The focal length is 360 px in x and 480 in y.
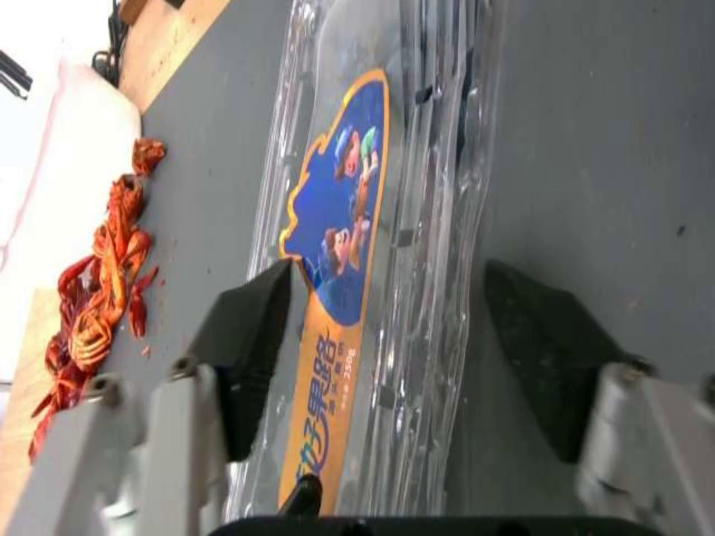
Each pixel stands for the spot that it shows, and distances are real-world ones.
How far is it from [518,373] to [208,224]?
0.805 ft

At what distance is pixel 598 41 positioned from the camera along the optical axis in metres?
0.123

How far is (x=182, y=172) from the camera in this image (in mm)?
333

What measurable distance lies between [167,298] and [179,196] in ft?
0.236

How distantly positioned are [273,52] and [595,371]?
261 mm

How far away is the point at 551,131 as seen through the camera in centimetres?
12.7

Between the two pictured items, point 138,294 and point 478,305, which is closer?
point 478,305

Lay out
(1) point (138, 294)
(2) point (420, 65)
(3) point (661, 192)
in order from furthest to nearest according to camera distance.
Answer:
1. (1) point (138, 294)
2. (2) point (420, 65)
3. (3) point (661, 192)

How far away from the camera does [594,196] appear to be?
115 mm

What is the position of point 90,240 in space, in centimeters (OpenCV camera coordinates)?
(-28.8, -2.3, 38.0)

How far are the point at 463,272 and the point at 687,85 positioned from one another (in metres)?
0.077

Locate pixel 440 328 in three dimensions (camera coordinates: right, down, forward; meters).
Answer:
(0.031, 0.017, 0.138)

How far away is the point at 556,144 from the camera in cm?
12.5

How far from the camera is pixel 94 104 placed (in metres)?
0.374

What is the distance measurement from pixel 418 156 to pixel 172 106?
34.1 cm

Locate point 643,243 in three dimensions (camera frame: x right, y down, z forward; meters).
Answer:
(0.083, -0.006, 0.105)

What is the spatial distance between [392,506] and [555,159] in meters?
0.111

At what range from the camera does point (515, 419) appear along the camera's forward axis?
0.386 ft

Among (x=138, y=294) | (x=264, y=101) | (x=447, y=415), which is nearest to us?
(x=447, y=415)

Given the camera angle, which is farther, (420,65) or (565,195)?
(420,65)

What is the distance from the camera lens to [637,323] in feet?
0.334

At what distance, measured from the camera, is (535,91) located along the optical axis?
0.134 metres

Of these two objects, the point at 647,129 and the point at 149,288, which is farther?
the point at 149,288
